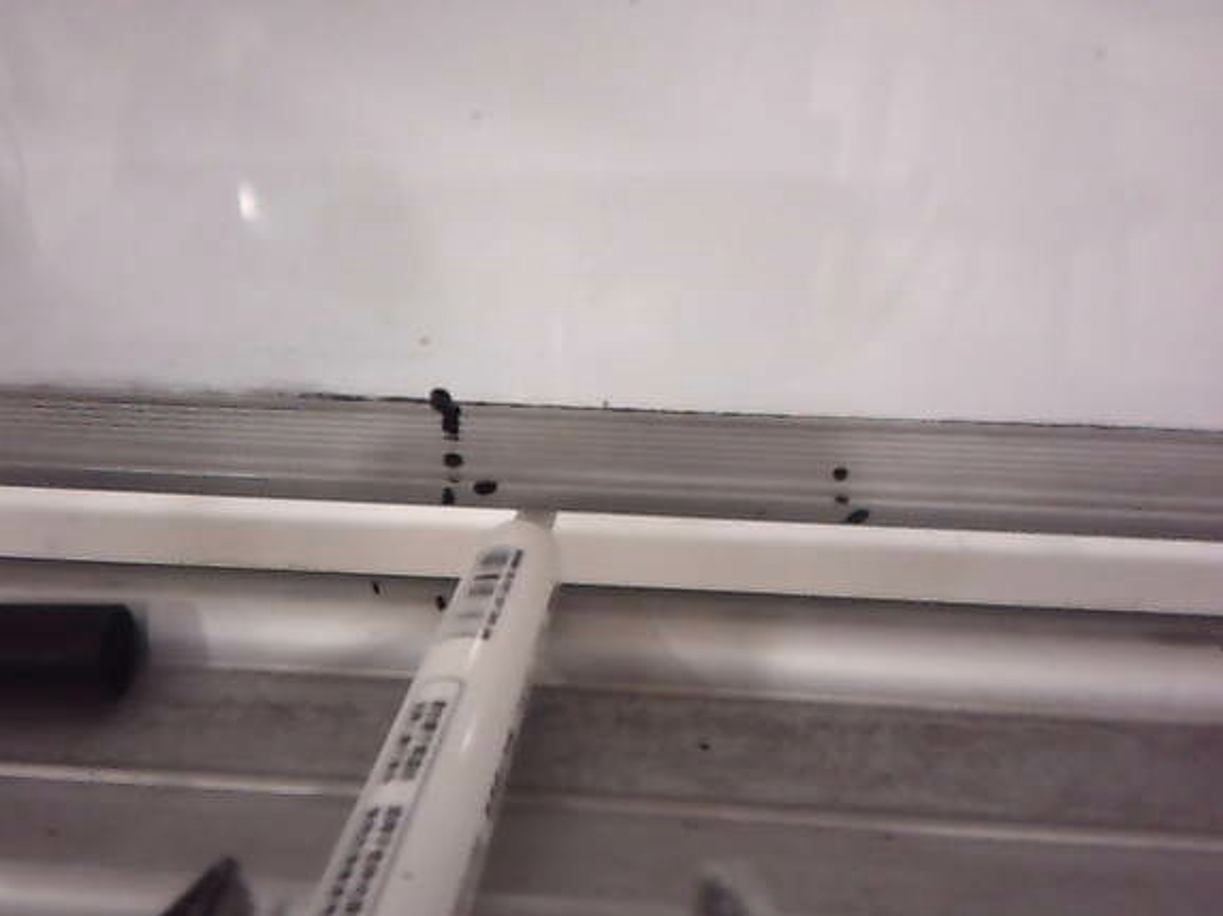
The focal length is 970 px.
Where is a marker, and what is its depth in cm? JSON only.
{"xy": [432, 791], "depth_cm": 10.2}
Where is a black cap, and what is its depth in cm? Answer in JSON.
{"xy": [18, 650], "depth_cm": 14.7}
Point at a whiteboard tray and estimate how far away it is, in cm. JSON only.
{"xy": [886, 727], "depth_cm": 14.6}
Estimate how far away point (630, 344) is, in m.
0.146
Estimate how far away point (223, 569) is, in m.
0.166
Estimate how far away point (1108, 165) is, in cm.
12.6
